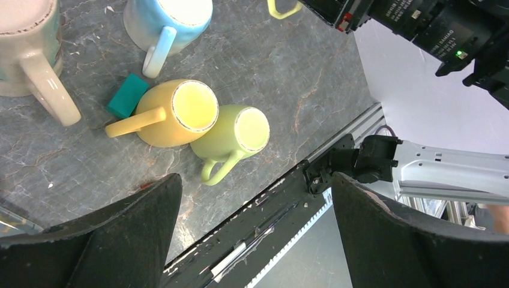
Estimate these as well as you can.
<question>What direction should the gripper shift laterally to get farther from the handle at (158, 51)?</question>
<answer>right</answer>
<question>is the yellow mug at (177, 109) left of your jaws?</question>
<answer>yes</answer>
<question>Would the gripper fingertips overshoot the handle given a forward move of 260 millimeters?</question>
<answer>yes</answer>
